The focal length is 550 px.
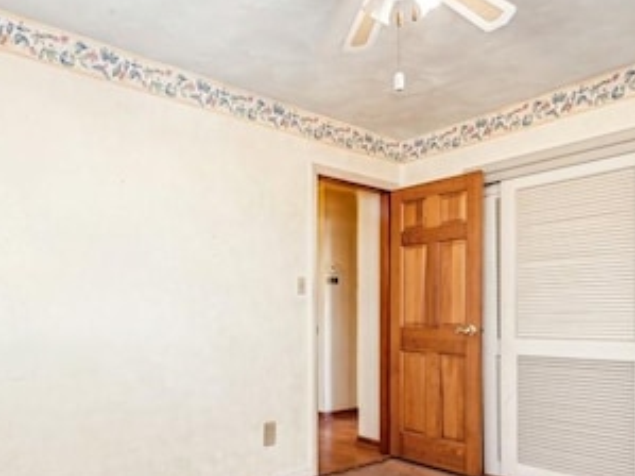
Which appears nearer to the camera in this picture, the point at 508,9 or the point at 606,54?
the point at 508,9

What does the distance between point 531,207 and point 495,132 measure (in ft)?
1.89

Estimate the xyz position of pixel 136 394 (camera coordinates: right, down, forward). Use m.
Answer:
(-0.93, 0.82, 2.72)

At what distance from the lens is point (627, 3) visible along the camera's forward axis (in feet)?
8.25

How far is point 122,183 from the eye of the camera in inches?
111

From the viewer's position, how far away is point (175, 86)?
3087 millimetres

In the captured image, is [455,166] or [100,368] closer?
[100,368]

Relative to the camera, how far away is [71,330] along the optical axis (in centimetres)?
256

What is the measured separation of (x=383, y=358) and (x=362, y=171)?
140 cm

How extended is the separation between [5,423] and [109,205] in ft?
3.69

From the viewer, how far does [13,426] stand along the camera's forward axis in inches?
91.7

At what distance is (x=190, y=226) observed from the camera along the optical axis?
305 cm

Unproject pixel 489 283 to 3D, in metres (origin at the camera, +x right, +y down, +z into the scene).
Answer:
(1.15, 0.33, 3.66)

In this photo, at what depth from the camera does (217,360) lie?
10.1 ft

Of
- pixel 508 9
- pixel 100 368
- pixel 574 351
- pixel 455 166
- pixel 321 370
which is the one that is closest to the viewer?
pixel 508 9

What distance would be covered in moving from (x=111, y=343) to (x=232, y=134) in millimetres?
1392

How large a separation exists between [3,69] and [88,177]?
556 millimetres

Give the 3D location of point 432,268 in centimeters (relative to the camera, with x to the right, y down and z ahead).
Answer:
(80, 24, 382)

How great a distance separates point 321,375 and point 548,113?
350 cm

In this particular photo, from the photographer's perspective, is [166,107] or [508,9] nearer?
[508,9]

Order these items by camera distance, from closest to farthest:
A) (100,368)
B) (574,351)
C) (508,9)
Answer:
(508,9), (100,368), (574,351)

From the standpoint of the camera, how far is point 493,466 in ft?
11.4

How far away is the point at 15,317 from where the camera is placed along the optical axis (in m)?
2.40
